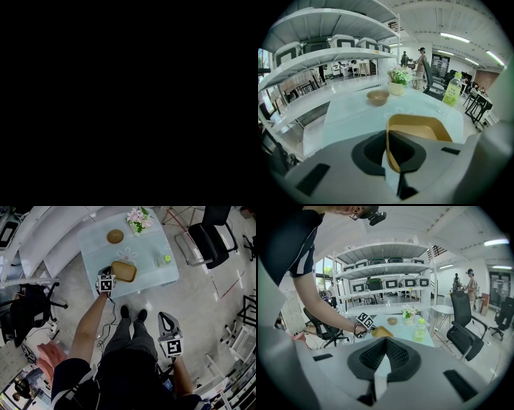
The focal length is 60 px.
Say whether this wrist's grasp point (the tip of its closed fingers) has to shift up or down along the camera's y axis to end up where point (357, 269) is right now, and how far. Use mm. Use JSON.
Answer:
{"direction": "up", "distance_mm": 677}

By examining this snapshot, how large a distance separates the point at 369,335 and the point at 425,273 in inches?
67.51

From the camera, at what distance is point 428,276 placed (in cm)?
123.8

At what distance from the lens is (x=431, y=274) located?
14.271 feet

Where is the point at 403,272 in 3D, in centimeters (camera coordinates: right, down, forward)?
(42.6, -86.7, 132.6)

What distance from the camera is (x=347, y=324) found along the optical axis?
304 mm

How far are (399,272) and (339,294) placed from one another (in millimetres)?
5985

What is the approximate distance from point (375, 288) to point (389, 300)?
9.881ft

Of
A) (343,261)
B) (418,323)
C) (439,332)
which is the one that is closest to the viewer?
(418,323)

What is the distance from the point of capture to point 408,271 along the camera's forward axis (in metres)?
1.299

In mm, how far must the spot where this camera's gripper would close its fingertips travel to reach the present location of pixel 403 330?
487

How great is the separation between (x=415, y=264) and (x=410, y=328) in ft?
3.335

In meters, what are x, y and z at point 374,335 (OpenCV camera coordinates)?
(-0.087, 0.227, 0.445)

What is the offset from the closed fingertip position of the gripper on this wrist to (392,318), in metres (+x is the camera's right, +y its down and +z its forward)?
(0.089, 0.083, 0.591)

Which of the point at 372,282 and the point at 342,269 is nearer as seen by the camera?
the point at 372,282

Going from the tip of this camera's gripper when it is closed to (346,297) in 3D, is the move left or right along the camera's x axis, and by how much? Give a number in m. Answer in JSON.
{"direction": "left", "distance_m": 0.724}

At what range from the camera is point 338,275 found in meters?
0.851

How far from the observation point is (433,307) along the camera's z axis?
3.096 ft

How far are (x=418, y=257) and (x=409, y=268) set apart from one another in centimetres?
67.0

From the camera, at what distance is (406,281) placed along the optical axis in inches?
42.16

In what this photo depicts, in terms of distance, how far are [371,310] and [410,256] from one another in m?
1.645

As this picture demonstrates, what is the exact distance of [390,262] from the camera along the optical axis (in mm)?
962

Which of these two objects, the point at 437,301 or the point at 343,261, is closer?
the point at 343,261

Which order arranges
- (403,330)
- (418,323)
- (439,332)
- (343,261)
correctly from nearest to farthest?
(403,330)
(418,323)
(343,261)
(439,332)

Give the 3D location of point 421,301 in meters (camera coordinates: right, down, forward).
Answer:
(1.033, -0.153, 1.588)

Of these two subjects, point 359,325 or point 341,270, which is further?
point 341,270

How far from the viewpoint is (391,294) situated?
239.95 inches
